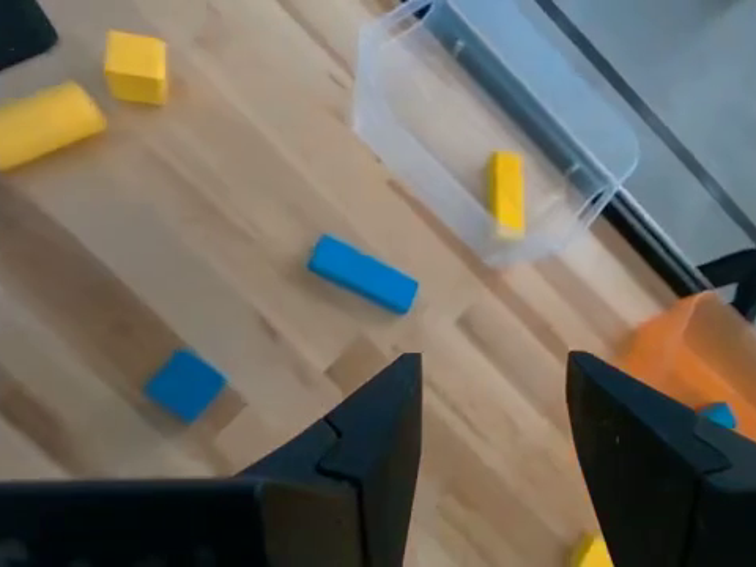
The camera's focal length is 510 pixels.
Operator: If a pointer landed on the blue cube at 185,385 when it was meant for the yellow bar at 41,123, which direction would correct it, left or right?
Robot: left
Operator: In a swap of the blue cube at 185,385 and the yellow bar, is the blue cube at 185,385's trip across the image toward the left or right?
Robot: left
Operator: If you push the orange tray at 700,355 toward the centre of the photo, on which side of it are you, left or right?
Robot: right
